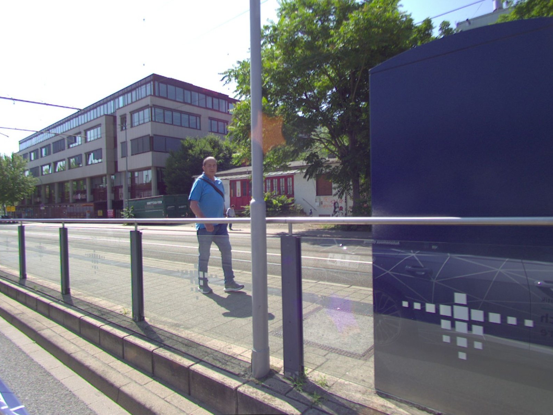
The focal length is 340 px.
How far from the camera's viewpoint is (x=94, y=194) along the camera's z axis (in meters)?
54.3

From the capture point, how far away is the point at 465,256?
7.95 meters

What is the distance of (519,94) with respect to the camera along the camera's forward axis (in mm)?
1600

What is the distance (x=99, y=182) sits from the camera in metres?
52.9

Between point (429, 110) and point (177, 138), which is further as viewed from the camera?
point (177, 138)

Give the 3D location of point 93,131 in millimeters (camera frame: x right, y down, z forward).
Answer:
(-28063, -11301, 51816)

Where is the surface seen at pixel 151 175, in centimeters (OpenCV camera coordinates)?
(-1850, -460, 5024)

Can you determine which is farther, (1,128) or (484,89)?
(1,128)

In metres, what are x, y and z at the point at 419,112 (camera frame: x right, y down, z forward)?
(0.76, -0.50, 1.87)

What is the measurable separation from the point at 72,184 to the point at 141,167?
2541 centimetres

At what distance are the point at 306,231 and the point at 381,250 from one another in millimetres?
9130

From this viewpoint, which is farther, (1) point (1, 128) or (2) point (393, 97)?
(1) point (1, 128)

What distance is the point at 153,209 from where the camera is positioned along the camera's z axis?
30.1 metres

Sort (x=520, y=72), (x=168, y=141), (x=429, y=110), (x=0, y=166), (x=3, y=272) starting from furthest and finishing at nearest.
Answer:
1. (x=0, y=166)
2. (x=168, y=141)
3. (x=3, y=272)
4. (x=429, y=110)
5. (x=520, y=72)

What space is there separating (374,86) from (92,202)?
200ft

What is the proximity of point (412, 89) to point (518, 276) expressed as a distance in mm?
5217

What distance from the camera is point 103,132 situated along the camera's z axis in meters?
49.2

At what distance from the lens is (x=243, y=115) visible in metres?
2.16

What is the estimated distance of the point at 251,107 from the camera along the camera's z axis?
2.20m

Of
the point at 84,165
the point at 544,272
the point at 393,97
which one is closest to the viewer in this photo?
the point at 393,97

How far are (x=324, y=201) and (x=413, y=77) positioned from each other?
23649 millimetres

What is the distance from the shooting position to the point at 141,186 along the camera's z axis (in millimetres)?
44830

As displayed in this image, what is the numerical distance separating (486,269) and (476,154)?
544 cm
